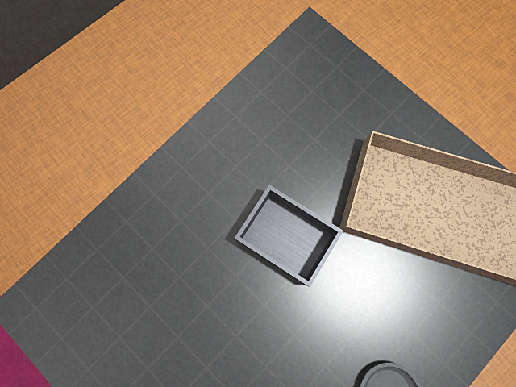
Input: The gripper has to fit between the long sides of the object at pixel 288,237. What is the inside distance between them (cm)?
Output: Approximately 5.5 centimeters
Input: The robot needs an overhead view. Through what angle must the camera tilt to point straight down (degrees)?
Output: Approximately 11 degrees
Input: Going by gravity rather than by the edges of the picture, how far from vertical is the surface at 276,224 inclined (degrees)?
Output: Approximately 90 degrees
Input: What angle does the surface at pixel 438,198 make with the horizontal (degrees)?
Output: Approximately 0 degrees
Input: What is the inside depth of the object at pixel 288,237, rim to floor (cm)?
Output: Approximately 3.3 centimeters
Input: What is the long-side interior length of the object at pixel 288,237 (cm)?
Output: Approximately 7.7 centimeters
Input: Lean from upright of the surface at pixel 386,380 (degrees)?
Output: Approximately 90 degrees
